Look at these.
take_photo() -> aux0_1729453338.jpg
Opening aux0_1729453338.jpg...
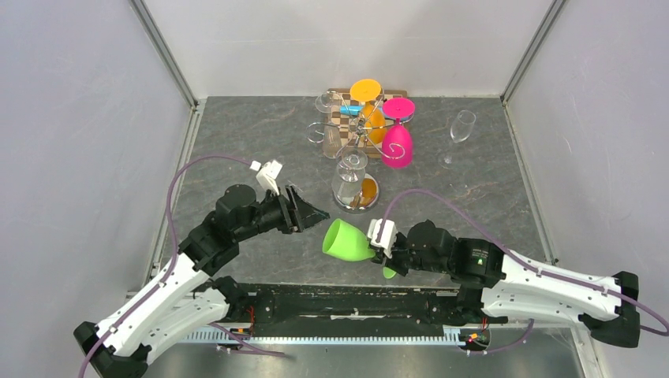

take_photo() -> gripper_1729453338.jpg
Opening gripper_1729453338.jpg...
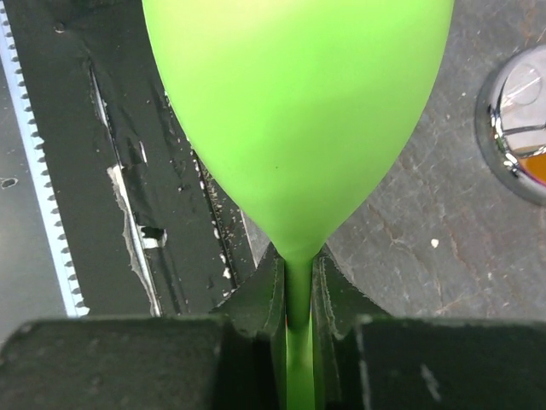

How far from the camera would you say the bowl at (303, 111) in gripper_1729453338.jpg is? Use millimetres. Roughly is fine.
77 mm.

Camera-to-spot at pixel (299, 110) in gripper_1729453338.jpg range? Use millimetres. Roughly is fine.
77 mm, roughly.

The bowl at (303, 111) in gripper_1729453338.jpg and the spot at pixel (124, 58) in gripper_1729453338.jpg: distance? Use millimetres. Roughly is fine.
About 294 mm.

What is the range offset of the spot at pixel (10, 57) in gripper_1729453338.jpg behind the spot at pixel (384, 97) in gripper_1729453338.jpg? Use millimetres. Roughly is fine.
By about 241 mm.

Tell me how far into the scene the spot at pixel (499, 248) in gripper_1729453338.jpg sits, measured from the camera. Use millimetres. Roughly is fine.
Around 300 mm.

